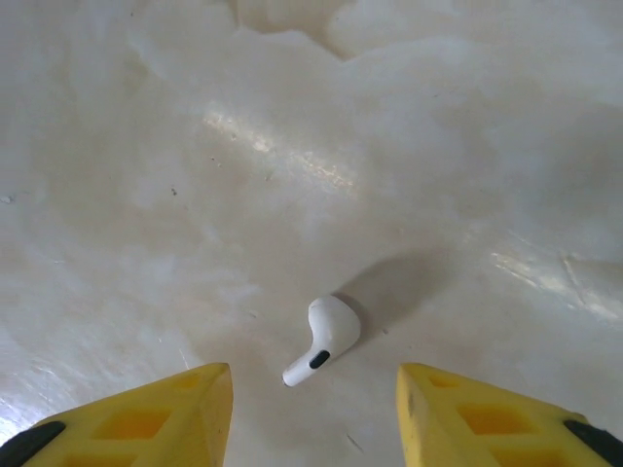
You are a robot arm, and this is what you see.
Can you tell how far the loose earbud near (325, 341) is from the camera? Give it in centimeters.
11.8 cm
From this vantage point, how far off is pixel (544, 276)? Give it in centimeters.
10.2 cm
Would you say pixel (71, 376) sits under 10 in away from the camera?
yes
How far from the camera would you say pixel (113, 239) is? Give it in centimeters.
13.3 cm
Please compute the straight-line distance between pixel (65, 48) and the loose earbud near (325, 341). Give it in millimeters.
131 mm
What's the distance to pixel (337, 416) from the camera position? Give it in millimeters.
121 mm
